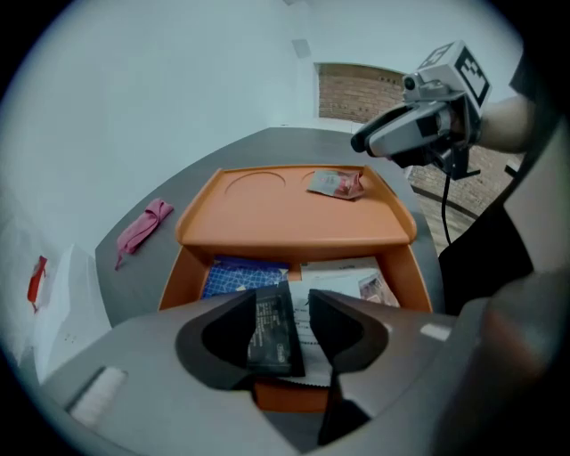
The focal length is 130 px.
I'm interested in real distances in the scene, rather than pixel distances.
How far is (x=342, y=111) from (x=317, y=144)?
122.3 centimetres

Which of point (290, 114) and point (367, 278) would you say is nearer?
point (367, 278)

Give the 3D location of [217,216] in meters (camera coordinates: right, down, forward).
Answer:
(-0.070, -0.012, 0.139)

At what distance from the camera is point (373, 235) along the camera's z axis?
0.355ft

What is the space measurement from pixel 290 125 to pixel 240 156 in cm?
64.5

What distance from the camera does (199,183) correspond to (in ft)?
1.137

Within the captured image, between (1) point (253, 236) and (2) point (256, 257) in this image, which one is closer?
(1) point (253, 236)

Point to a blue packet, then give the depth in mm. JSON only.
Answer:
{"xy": [242, 277], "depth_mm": 147}

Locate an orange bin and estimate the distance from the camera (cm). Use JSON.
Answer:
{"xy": [175, 275], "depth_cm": 11.0}

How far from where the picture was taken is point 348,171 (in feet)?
0.586

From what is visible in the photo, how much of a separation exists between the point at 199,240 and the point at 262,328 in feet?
0.328

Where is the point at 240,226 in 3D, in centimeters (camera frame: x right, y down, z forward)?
(-4.0, -0.1, 12.8)

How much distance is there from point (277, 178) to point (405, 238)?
0.546 feet

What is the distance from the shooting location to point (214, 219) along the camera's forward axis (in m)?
0.137

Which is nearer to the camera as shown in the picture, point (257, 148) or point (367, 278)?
point (367, 278)

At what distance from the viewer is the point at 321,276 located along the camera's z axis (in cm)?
14.4

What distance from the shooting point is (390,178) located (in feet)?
1.008

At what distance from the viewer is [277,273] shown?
0.492ft

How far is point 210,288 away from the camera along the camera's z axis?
137 millimetres

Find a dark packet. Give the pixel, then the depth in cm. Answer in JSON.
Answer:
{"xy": [272, 329], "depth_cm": 9.7}
